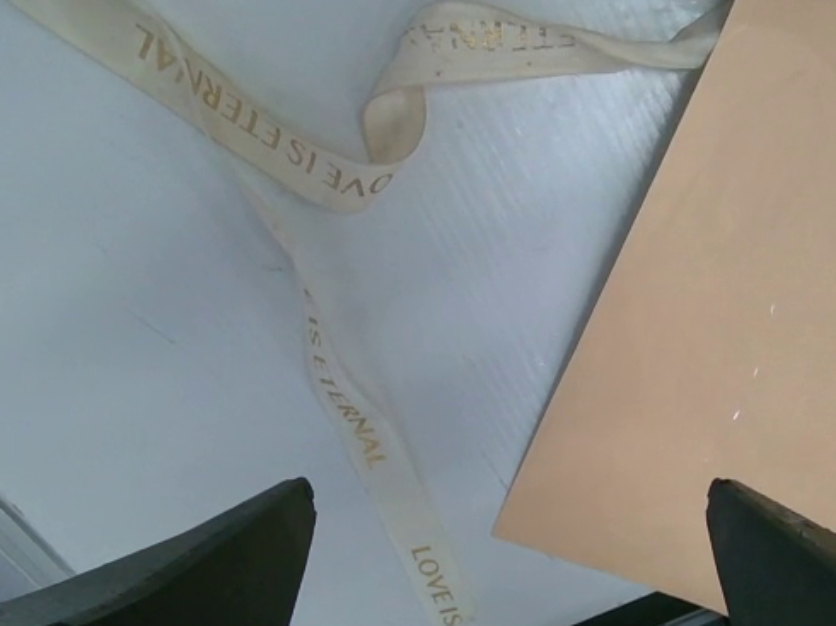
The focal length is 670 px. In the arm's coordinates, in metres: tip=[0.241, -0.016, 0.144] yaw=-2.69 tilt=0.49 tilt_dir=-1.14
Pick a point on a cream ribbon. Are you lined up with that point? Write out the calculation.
Cream ribbon: pixel (456, 43)
Where the gripper would land: (511, 334)
Offset right in the picture ~ -0.017 m
Offset up in the picture ~ 0.102 m
Picture right, in the arm's axes = (cos(yaw), sin(yaw)) = (cos(-2.69), sin(-2.69)) = (-0.900, -0.436)
Picture up, in the arm's axes = (-sin(yaw), cos(yaw)) = (0.436, -0.900)
Move = offset right * picture right + offset up * picture up = -0.017 * (-0.900, -0.436) + 0.102 * (0.436, -0.900) = (0.060, -0.084) m
New position = tip + move = (0.241, -0.016) + (0.060, -0.084) = (0.301, -0.100) m
Length of the move = sqrt(0.060**2 + (-0.084)**2) = 0.103 m
Lined up (within 0.02 m)? 0.103 >= 0.02, so no
